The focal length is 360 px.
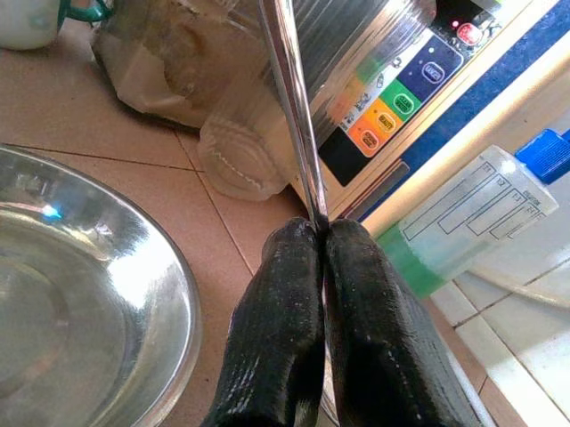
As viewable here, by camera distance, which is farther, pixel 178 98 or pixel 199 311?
pixel 178 98

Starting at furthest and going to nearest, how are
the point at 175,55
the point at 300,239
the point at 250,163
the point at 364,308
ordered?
1. the point at 250,163
2. the point at 175,55
3. the point at 300,239
4. the point at 364,308

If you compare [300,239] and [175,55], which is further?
[175,55]

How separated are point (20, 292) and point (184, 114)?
0.667 feet

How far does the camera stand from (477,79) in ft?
0.81

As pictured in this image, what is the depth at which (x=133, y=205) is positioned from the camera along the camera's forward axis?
19.1cm

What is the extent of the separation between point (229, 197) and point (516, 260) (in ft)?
1.05

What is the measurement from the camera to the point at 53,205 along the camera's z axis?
17.7 cm

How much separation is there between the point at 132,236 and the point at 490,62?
0.834 feet

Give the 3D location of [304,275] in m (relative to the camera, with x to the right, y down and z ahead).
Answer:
(0.003, 0.013, 0.069)

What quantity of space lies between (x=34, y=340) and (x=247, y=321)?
124 millimetres

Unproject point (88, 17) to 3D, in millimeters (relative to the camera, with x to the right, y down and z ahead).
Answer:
(-164, -159, 295)

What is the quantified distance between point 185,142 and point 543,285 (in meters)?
0.40

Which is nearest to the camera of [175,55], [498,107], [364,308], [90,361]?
[364,308]

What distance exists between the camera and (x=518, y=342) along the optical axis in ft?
1.28

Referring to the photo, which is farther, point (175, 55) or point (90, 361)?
point (175, 55)

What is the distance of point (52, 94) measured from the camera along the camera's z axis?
26.1 centimetres

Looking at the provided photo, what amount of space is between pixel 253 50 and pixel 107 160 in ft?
0.47

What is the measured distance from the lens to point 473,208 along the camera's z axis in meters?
0.24

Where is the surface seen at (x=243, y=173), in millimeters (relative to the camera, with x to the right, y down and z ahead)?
(-37, -31, 311)

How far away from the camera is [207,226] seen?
27.4 cm

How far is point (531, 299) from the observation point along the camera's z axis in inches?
15.12

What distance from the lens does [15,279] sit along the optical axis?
152 millimetres
